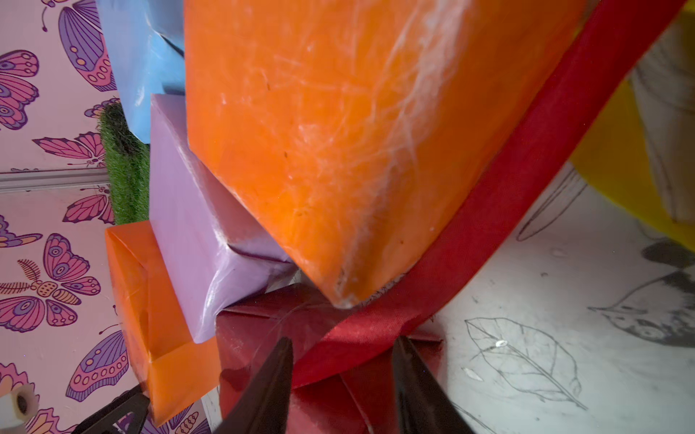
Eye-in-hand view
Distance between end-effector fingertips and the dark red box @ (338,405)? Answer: I'd put it at 2.7cm.
